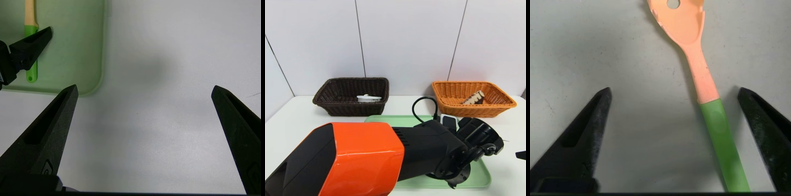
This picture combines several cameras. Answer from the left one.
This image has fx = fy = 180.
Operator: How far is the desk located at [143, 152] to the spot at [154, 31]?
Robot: about 0.166m
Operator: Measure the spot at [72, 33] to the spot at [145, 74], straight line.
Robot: about 0.116m
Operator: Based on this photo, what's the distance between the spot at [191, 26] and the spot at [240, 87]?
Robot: about 0.100m
